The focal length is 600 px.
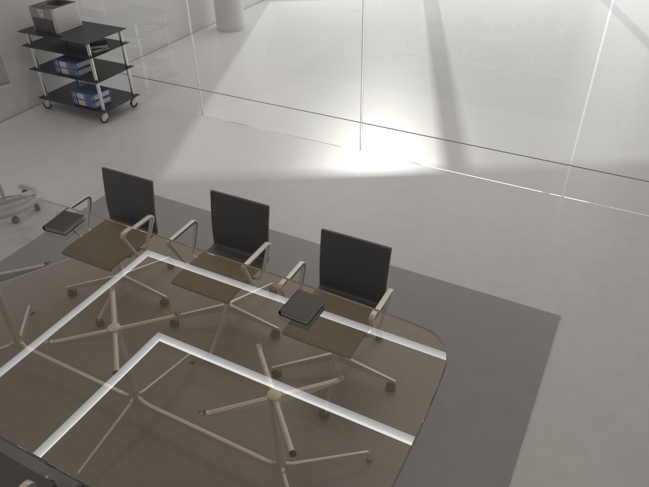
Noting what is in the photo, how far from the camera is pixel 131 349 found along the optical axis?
2.77 m

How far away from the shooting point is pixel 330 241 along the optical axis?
3389mm

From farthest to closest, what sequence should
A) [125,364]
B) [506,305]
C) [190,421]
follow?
[506,305] > [125,364] > [190,421]

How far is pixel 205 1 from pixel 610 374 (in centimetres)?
470

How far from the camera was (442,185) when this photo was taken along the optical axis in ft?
17.4

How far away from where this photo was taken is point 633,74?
4.36 meters

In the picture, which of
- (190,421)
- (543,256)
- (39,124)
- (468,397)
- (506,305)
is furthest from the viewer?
(39,124)

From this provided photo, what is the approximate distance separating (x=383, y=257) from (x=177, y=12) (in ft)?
13.1

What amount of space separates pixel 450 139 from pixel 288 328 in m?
3.07

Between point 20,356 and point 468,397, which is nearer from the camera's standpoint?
point 20,356

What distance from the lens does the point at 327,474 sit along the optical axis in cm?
224

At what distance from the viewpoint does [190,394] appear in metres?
2.56

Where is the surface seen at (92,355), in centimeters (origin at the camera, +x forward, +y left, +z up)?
(275, 106, -51)

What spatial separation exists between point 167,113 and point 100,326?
4.19 m

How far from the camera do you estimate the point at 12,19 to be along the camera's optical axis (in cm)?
632

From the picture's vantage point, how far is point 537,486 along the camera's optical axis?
117 inches

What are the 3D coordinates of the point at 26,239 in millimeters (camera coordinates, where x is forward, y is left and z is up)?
(3492, 1727, 25)

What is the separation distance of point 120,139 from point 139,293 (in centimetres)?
348

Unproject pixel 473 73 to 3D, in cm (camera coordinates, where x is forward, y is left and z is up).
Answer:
(491, -121, 138)

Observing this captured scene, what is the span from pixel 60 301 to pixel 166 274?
533 millimetres

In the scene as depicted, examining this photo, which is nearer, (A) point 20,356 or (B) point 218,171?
(A) point 20,356

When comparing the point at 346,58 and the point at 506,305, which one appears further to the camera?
the point at 346,58

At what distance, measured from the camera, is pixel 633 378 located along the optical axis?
138 inches
